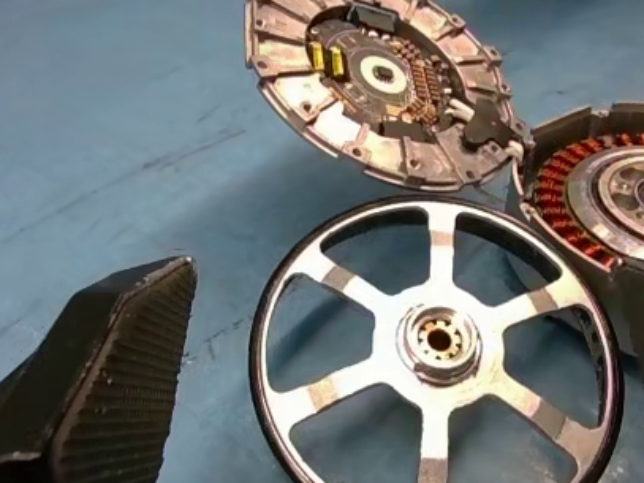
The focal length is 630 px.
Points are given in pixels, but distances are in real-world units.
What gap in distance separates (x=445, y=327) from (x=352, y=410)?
0.118 ft

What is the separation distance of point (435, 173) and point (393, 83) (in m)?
0.038

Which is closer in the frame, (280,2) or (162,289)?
(162,289)

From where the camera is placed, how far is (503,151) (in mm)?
181

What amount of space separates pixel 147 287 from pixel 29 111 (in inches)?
8.85

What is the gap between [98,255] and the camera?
0.203m

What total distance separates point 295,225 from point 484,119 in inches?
2.81

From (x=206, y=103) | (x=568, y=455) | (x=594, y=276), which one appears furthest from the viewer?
(x=206, y=103)

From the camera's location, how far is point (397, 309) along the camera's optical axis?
141 mm

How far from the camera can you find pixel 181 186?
0.231 meters

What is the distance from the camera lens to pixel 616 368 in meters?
0.135

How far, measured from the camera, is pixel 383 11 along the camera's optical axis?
8.04 inches

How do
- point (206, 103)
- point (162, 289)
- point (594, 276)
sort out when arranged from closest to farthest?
point (162, 289)
point (594, 276)
point (206, 103)

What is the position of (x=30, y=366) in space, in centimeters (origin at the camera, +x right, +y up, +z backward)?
(-3.2, -1.4, -7.0)

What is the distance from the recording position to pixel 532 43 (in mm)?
317

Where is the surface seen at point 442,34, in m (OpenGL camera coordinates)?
(0.041, 0.070, -0.207)

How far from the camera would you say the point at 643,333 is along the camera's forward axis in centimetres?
9.1

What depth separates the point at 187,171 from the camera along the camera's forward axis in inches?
9.36

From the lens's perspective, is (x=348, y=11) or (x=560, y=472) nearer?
(x=560, y=472)

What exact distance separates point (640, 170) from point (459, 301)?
8.5 cm

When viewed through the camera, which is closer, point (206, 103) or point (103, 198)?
point (103, 198)

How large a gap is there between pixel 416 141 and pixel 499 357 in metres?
0.067

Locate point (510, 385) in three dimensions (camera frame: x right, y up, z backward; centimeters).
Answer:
(4.0, -3.1, -13.2)
